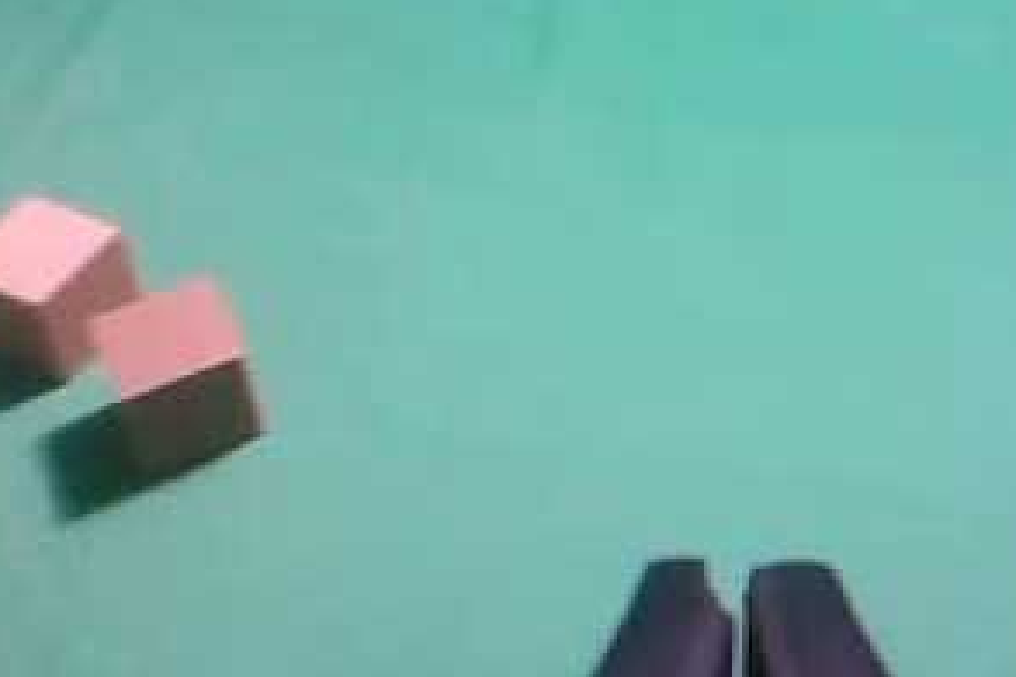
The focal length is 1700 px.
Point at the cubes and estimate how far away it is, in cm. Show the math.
Location: (178, 369)
Endpoints: (151, 294), (200, 464)
Size in the image = √((200 − 151)² + (464 − 294)²) = 177 px
Physical size ≈ 4.3 cm
Depth = focal length × physical size / size in the image = 1700 × 4.3 / 177 = 41.3 cm
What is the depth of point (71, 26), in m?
0.547
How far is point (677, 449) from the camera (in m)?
0.411
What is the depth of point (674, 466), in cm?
40.8
